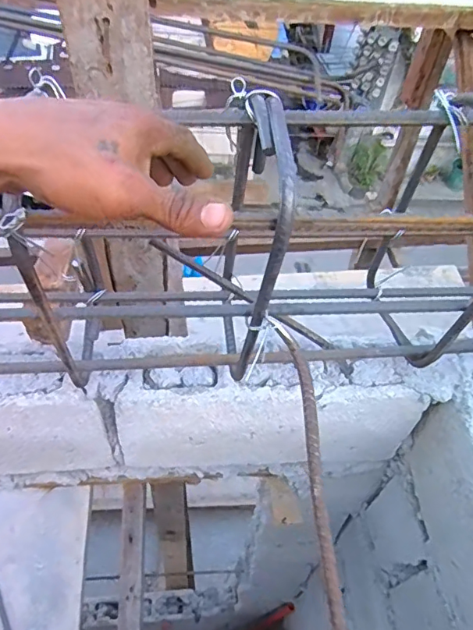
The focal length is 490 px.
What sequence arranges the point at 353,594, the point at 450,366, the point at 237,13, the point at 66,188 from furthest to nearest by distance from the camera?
the point at 237,13
the point at 353,594
the point at 450,366
the point at 66,188

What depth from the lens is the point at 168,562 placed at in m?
2.112

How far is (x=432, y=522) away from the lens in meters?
0.681

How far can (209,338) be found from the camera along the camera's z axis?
630 millimetres

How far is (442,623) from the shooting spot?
25.85 inches

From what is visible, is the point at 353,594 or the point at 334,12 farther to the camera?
the point at 334,12

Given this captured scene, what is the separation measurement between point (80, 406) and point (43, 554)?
0.868 m

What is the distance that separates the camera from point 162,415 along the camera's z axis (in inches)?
23.52

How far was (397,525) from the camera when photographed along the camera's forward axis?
78.7 cm

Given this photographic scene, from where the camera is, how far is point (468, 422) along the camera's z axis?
57.8 centimetres

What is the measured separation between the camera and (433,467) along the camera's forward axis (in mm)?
658

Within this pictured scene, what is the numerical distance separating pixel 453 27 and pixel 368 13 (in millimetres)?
228

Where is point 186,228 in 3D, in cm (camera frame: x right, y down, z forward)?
(-2.4, -4.2, 24.0)

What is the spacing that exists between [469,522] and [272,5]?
1126mm

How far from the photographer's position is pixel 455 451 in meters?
0.601

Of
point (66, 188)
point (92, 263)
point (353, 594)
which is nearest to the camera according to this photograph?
point (66, 188)

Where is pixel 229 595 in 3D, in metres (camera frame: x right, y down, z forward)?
(-0.028, 1.065, 1.867)

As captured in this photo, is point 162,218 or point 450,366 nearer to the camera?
point 162,218

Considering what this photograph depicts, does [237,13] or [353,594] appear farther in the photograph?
[237,13]

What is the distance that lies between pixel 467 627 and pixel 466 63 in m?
1.248

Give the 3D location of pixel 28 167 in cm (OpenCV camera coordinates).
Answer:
(-9.0, -6.4, 21.3)

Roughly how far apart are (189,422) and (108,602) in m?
1.614

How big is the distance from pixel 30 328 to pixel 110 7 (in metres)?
0.391
